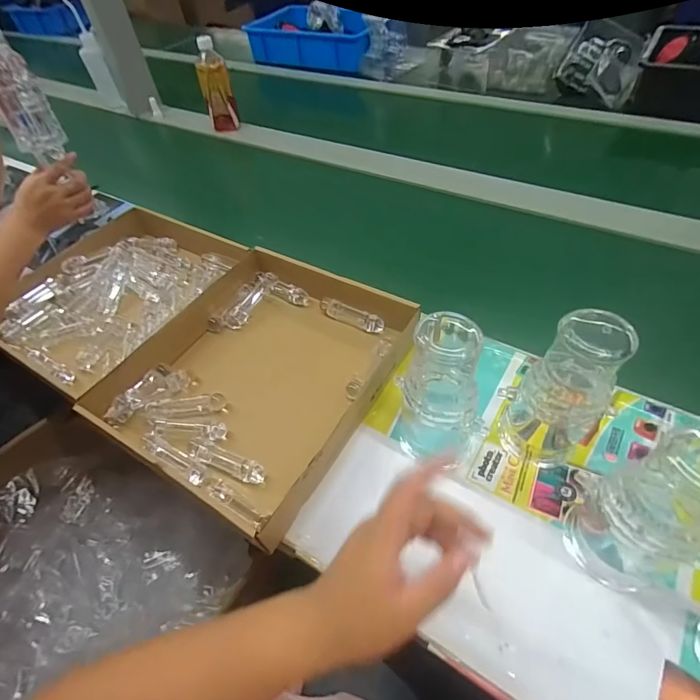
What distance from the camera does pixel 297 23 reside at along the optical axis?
1.36 m

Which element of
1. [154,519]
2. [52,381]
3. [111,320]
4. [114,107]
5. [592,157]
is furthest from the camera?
[114,107]

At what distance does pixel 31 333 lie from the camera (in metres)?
0.62

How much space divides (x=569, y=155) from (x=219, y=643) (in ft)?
3.74

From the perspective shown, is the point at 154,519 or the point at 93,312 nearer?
the point at 93,312

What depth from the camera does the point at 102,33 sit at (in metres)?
1.00

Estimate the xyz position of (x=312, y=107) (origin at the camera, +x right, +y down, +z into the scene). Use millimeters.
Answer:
(-120, -776, 1382)

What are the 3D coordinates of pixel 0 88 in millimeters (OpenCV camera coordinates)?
(-503, -376, 622)

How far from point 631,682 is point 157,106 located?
1.38 meters

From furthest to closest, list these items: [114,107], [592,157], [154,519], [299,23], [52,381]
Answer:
[299,23] → [114,107] → [592,157] → [154,519] → [52,381]

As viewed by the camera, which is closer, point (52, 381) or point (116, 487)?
point (52, 381)

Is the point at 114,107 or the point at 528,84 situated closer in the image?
the point at 528,84

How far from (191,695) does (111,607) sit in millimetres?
411

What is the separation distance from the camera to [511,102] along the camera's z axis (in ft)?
3.45

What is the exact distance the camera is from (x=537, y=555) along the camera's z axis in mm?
397

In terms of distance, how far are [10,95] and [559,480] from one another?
0.90m

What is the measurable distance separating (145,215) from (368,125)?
2.830 feet

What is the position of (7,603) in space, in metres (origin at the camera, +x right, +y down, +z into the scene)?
(-0.481, 0.356, 0.608)

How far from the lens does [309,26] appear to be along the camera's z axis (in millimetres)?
1365

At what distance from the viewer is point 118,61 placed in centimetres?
104.2

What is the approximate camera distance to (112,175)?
129.6 cm

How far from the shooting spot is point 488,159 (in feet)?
3.81

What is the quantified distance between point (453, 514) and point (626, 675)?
209 millimetres
